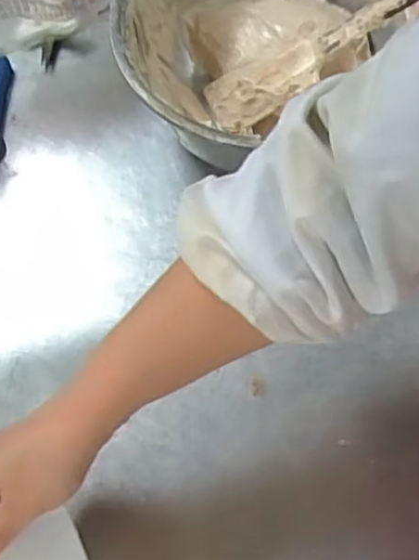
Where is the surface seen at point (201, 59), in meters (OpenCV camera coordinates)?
(-0.008, -0.205, 0.621)

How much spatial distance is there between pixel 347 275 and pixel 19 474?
210mm

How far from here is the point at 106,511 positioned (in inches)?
18.45

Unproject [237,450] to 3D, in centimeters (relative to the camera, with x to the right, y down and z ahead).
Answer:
(2.0, 12.2, 48.9)

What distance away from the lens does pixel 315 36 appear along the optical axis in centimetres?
56.7

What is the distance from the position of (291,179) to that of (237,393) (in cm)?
22.9

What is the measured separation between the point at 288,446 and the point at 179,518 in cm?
9.2

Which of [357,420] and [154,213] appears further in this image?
[154,213]

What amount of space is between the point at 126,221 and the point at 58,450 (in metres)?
0.232

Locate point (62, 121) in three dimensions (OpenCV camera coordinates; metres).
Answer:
(-0.135, -0.145, 0.609)

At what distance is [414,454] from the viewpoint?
0.485m

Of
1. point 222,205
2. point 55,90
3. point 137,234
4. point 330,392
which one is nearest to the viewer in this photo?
point 222,205

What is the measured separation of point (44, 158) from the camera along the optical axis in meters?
0.595

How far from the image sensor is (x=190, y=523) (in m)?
0.469

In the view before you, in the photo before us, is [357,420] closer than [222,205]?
No

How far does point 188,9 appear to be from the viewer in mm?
603

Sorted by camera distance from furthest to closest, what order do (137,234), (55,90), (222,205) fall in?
(55,90) > (137,234) > (222,205)

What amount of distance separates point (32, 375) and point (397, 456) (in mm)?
274

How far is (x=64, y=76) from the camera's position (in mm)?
640

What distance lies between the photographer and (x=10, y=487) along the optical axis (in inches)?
14.79

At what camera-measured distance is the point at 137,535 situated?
466mm

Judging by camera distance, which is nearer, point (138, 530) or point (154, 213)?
point (138, 530)

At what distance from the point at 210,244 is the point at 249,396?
0.636 ft
